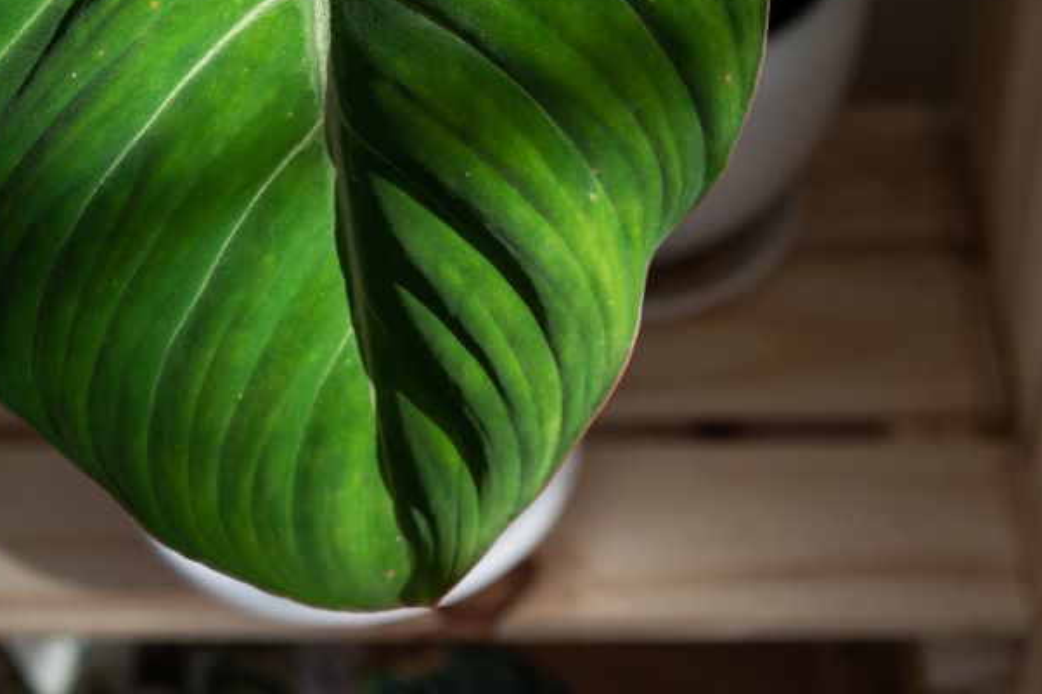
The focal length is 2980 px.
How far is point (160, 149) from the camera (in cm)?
54.3
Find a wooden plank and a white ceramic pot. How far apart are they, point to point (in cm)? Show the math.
Wooden plank: pixel (108, 585), depth ~ 75.4 cm
White ceramic pot: pixel (340, 622), depth ~ 72.1 cm
Difference across the image ~ 6.1 cm
Depth difference = 75.4 - 72.1 = 3.3 cm
Total distance = sqrt(difference across the image**2 + depth difference**2) = sqrt(6.1**2 + 3.3**2) = 6.9 cm
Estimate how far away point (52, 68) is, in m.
0.54
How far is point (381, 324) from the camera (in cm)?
54.9
